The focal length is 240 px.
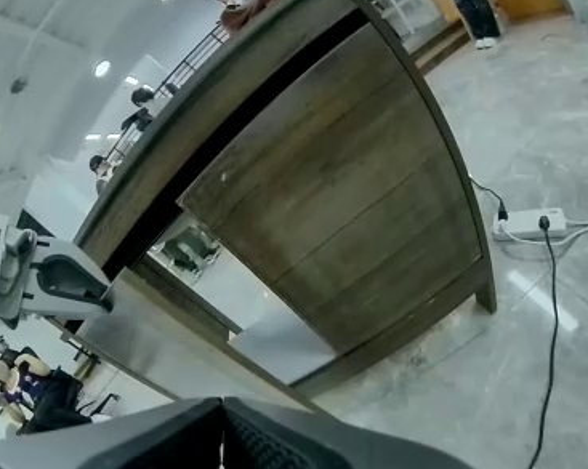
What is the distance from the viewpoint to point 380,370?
62.9 centimetres

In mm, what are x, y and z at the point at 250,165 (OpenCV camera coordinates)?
(-55, -93, 324)

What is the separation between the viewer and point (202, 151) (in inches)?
11.82

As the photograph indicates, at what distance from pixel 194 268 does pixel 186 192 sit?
2269 millimetres

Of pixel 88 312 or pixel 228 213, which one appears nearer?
pixel 88 312

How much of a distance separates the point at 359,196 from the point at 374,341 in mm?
318

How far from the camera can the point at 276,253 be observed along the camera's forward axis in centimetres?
37.9

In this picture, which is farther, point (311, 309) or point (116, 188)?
point (311, 309)

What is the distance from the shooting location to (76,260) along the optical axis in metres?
0.21

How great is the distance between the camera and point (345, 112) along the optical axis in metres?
0.33

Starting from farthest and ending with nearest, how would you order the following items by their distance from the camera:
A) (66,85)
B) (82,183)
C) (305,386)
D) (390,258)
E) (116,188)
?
(82,183)
(66,85)
(305,386)
(390,258)
(116,188)

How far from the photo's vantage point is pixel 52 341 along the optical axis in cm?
235.2

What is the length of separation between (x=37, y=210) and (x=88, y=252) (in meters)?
3.98

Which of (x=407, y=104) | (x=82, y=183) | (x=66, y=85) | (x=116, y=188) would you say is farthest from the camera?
(x=82, y=183)

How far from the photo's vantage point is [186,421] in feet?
0.21

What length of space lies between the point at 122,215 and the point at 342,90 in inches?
13.54

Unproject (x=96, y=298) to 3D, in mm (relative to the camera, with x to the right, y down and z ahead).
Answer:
(-224, 67, 212)

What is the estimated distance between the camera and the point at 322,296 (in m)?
0.43

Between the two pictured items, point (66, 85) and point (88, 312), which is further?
point (66, 85)

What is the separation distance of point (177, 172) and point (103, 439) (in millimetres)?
314

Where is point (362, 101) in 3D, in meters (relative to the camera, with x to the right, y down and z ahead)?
(0.097, -0.179, 0.328)

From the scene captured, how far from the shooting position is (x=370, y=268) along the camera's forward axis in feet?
1.39

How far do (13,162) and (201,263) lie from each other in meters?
3.02
